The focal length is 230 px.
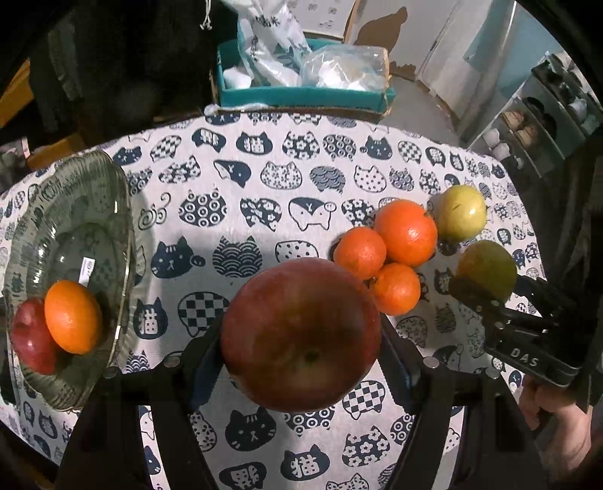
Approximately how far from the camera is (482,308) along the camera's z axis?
120 mm

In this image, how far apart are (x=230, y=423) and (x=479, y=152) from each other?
138.9 cm

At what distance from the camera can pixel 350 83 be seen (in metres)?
0.368

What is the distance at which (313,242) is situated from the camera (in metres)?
0.208

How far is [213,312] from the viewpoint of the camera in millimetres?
158

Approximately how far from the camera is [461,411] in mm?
155

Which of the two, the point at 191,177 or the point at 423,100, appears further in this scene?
the point at 423,100

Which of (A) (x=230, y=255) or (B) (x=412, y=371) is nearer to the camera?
(B) (x=412, y=371)

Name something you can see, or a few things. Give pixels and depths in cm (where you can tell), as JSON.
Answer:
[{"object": "glass bowl", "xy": [75, 241]}, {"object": "apple", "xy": [301, 332], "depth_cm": 7.7}]

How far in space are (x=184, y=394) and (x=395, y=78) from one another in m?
1.874

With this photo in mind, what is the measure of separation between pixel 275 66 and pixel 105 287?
0.450 meters

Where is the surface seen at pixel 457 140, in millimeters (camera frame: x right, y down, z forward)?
(963, -699, 1045)

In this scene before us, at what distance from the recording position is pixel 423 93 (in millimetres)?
1203

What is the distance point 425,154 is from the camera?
0.906ft

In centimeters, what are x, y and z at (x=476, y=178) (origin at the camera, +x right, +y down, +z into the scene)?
(31.1, -13.3, 30.3)

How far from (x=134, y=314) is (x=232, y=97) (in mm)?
343

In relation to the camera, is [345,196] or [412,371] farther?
[345,196]

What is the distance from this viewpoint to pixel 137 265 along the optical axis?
15.8 cm
